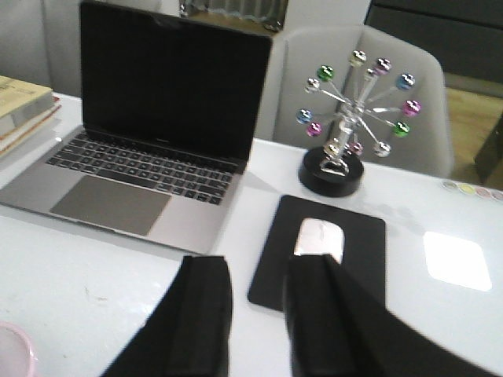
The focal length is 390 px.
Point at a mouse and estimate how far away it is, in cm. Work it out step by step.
Location: (320, 237)
Edges: (297, 235), (344, 244)
Span in the image = sqrt((344 - 297)^2 + (244 - 235)^2) = 48 px
Real span: about 6.1 cm
Distance from the camera = focal length * real span / span in the image = 390 * 6.1 / 48 = 49.6 cm
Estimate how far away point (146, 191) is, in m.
0.56
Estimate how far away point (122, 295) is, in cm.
43.8
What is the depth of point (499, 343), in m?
0.45
